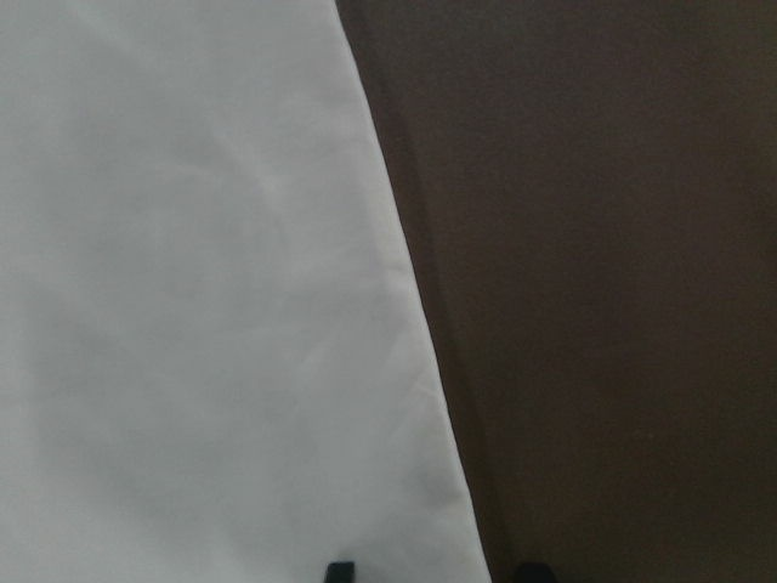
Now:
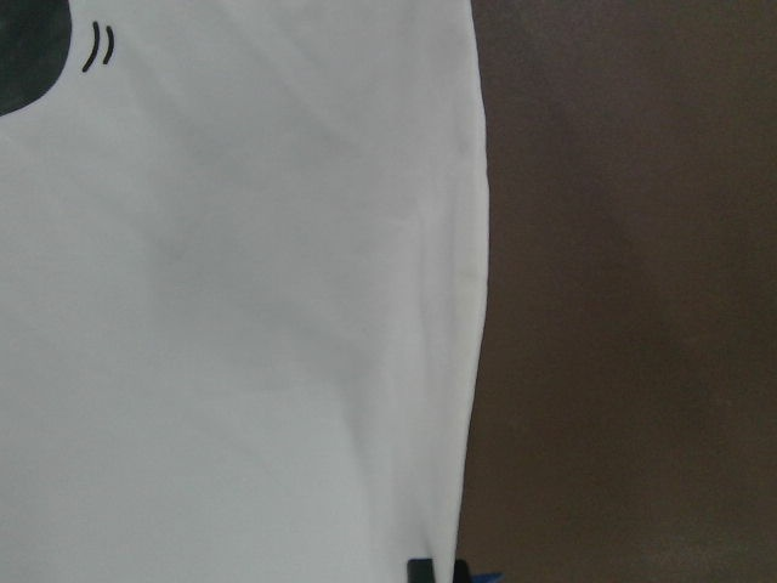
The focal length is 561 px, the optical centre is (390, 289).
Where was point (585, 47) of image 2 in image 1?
out of view
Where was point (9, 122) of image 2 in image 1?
out of view
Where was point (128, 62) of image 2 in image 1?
out of view
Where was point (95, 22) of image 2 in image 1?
out of view
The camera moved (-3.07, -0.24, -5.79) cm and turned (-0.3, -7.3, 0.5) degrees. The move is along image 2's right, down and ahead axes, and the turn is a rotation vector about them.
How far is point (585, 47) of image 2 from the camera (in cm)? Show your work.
In image 1: out of view, so can't triangulate
Estimated depth ≈ 21.2 cm
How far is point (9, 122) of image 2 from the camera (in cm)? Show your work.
In image 1: out of view, so can't triangulate
Estimated depth ≈ 24.7 cm
